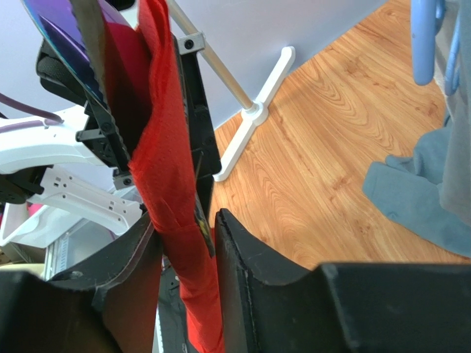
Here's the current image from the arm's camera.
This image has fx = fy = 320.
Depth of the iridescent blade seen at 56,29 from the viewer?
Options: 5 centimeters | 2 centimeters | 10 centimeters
10 centimeters
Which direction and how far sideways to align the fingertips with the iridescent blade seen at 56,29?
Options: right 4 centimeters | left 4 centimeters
left 4 centimeters
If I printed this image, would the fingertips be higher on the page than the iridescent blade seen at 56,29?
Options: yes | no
no
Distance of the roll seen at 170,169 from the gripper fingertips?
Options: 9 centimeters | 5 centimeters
5 centimeters
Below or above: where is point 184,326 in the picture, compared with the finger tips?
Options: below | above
below
